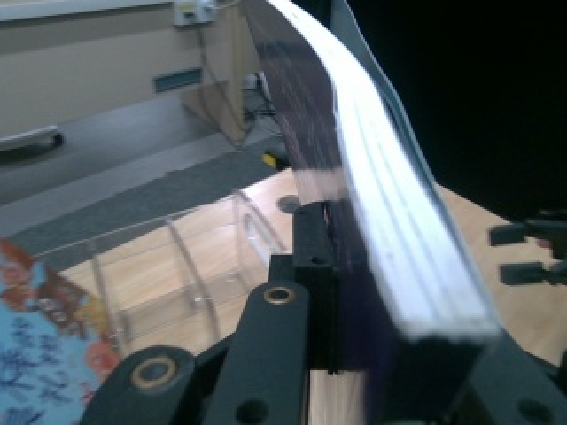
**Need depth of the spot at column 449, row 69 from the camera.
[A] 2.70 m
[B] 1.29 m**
B

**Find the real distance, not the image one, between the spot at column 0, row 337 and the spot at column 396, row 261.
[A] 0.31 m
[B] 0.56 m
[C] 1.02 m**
A

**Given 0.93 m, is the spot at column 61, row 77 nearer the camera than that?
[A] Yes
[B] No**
B

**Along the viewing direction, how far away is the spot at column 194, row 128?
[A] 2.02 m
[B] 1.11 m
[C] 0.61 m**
A

